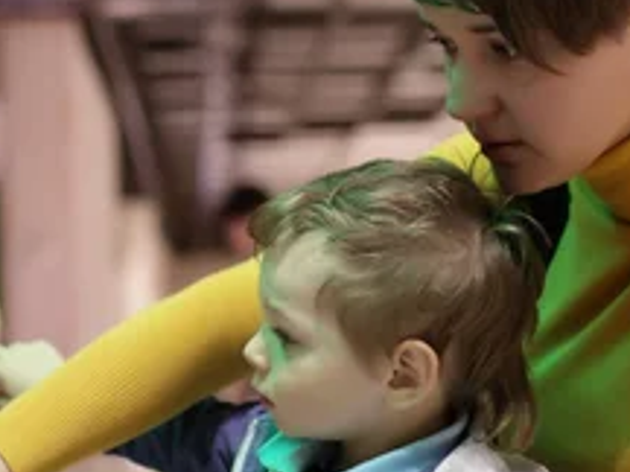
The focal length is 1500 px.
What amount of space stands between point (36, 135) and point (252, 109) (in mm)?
601

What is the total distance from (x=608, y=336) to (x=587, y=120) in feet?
0.68

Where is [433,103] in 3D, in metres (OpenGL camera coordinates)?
(0.27, 0.30, -3.43)

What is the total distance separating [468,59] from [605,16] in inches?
4.2

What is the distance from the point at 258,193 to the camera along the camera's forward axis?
4194 millimetres

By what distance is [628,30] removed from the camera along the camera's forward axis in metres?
1.09

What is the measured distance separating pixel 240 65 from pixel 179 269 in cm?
63

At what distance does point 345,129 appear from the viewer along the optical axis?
3659 mm

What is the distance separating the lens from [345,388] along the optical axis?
1.03 metres

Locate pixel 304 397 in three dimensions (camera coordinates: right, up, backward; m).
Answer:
(-0.01, -0.11, -1.04)

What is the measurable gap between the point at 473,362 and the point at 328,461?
0.14 m

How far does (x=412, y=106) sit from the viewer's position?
3561 millimetres

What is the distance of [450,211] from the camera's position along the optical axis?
1.07 m

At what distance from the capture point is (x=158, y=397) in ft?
4.50

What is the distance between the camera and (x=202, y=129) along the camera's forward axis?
4.40m

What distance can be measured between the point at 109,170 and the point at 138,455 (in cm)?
305

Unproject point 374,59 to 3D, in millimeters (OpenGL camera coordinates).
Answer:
(150, 442, -3803)

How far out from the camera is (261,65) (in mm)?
4138
